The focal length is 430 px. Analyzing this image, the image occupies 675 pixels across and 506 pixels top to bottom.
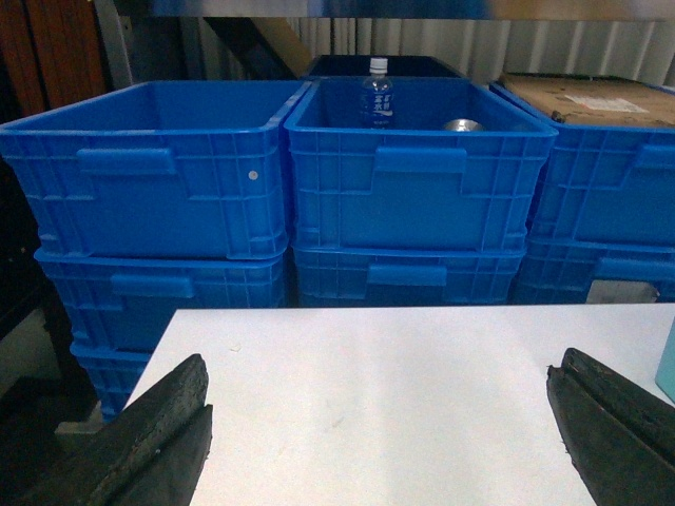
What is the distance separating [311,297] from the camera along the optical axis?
610 millimetres

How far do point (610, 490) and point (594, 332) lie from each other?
0.484 metres

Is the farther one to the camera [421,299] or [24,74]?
[24,74]

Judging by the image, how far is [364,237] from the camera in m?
0.558

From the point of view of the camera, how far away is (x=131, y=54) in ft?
2.441

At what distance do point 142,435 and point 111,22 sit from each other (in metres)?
0.859

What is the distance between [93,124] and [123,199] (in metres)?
0.194

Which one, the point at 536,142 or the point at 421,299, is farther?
the point at 421,299

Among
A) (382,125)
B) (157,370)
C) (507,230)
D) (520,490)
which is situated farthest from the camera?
(382,125)

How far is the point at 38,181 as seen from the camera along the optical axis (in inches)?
18.96

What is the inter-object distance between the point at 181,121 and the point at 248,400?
24.66 inches

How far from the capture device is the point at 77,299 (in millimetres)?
564

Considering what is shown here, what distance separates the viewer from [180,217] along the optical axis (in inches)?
19.82

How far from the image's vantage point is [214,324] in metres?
0.512

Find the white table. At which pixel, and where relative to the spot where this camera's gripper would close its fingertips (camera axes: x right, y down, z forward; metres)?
(380,412), offset (0.023, 0.119, 0.301)

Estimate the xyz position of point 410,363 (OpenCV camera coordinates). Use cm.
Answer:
(6.9, 10.8, 46.0)

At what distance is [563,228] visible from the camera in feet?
1.907

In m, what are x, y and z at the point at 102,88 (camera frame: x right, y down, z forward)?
(-0.450, -0.324, 0.783)
